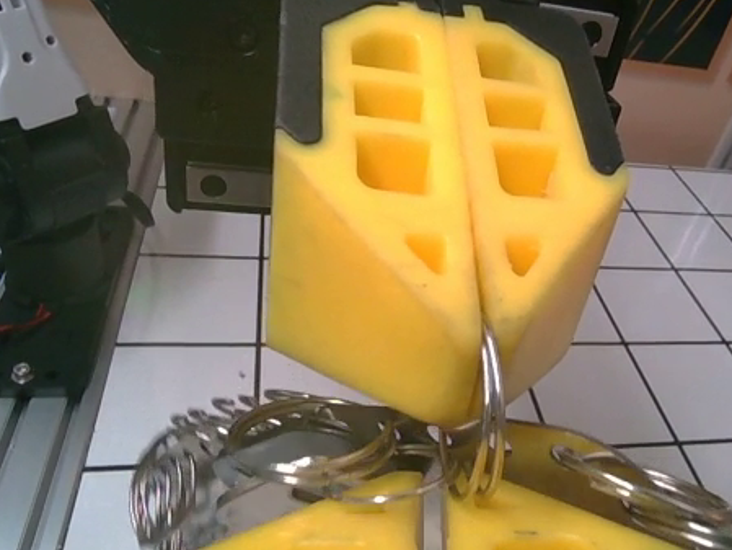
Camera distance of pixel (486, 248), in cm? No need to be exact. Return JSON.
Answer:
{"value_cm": 8}
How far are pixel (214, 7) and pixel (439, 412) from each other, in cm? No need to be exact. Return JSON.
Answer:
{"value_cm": 9}
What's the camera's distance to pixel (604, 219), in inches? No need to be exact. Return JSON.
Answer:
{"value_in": 3}
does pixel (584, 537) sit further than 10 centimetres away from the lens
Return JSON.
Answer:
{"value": false}
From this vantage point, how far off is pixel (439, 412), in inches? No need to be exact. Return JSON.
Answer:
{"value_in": 3}
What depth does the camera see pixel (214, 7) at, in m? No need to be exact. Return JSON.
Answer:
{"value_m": 0.12}
